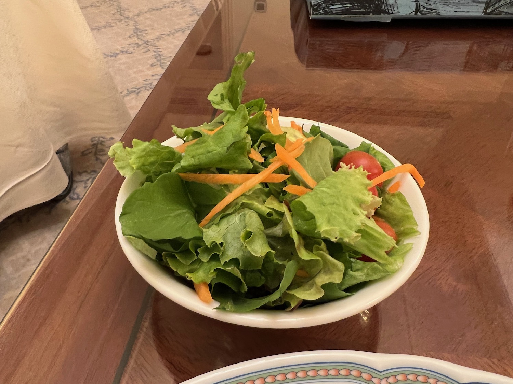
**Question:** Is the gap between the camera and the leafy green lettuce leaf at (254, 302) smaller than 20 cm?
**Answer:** no

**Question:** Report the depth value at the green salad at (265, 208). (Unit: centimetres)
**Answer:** Depth: 26.9 cm.

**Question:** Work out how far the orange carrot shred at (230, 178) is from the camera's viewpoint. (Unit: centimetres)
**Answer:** I'd say 27.3 cm.

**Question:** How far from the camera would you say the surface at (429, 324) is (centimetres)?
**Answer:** About 28.5 cm.

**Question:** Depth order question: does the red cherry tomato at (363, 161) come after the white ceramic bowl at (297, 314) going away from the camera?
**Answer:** yes

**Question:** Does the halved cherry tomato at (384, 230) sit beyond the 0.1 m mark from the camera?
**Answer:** yes

